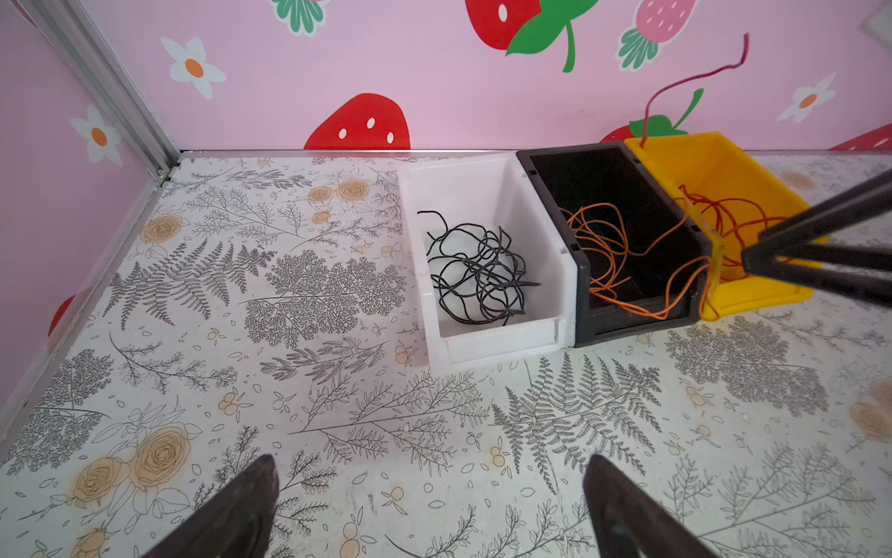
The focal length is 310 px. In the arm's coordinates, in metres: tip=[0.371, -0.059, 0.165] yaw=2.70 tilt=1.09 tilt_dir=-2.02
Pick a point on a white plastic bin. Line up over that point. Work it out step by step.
White plastic bin: at (481, 190)
Where the gripper would land: (426, 509)
Offset right in the picture ≈ 0.054 m
Offset up in the picture ≈ 0.257 m
Picture right, in the arm's axes = (cos(yaw), sin(yaw)) = (cos(2.70), sin(2.70)) = (-0.904, 0.427)
Picture up, in the arm's axes = (-sin(yaw), cos(yaw)) = (-0.427, -0.904)
Move = offset right × picture right + offset up × picture up = 0.054 × (-0.904, 0.427) + 0.257 × (-0.427, -0.904) = (-0.159, -0.209) m
Target = tip + move = (0.371, -0.059) + (-0.159, -0.209) = (0.212, -0.268) m
Length of the move = √((-0.159)² + (-0.209)²) = 0.263 m
Lined up before the move (within 0.02 m)? 0.263 ≥ 0.02, so no
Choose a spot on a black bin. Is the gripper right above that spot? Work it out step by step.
Black bin: at (580, 175)
Where the gripper would land: (426, 509)
Offset right in the picture ≈ 0.166 m
Offset up in the picture ≈ 0.282 m
Picture right, in the arm's axes = (cos(yaw), sin(yaw)) = (cos(2.70), sin(2.70)) = (-0.904, 0.427)
Picture up, in the arm's axes = (-sin(yaw), cos(yaw)) = (-0.427, -0.904)
Move = offset right × picture right + offset up × picture up = 0.166 × (-0.904, 0.427) + 0.282 × (-0.427, -0.904) = (-0.270, -0.184) m
Target = tip + move = (0.371, -0.059) + (-0.270, -0.184) = (0.101, -0.243) m
Length of the move = √((-0.270)² + (-0.184)²) = 0.327 m
Lined up (within 0.02 m)? 0.327 ≥ 0.02, so no
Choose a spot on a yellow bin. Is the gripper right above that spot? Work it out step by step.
Yellow bin: at (701, 161)
Where the gripper would land: (426, 509)
Offset right in the picture ≈ 0.311 m
Offset up in the picture ≈ 0.305 m
Picture right, in the arm's axes = (cos(yaw), sin(yaw)) = (cos(2.70), sin(2.70)) = (-0.904, 0.427)
Picture up, in the arm's axes = (-sin(yaw), cos(yaw)) = (-0.427, -0.904)
Move = offset right × picture right + offset up × picture up = 0.311 × (-0.904, 0.427) + 0.305 × (-0.427, -0.904) = (-0.411, -0.143) m
Target = tip + move = (0.371, -0.059) + (-0.411, -0.143) = (-0.040, -0.202) m
Length of the move = √((-0.411)² + (-0.143)²) = 0.435 m
Lined up (within 0.02 m)? 0.435 ≥ 0.02, so no
